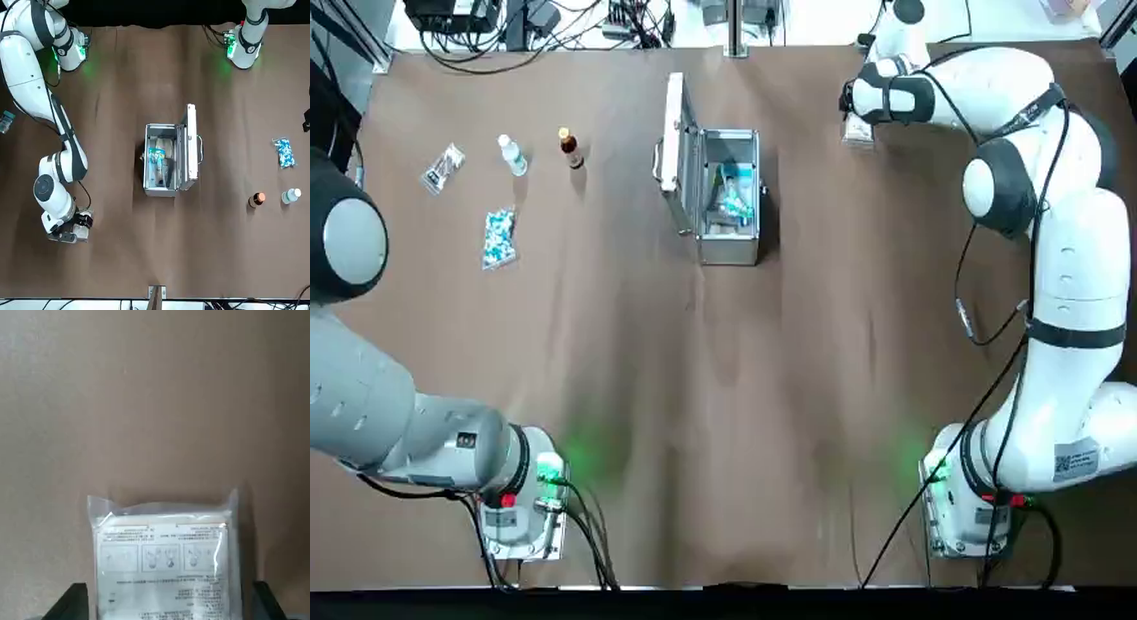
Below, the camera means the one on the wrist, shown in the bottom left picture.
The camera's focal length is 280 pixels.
depth at the white gauze packet at x=164, y=595: 5 inches
